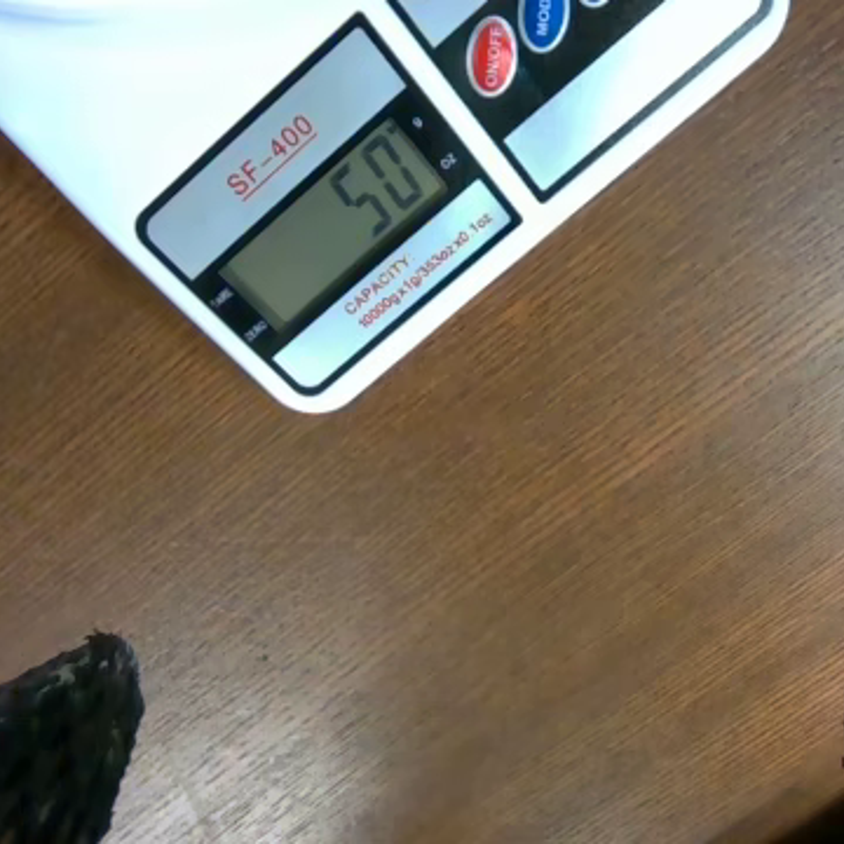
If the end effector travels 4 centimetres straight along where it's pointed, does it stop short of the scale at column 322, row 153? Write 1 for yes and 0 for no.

1

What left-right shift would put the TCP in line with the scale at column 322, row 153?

About 4.0 centimetres to the left.

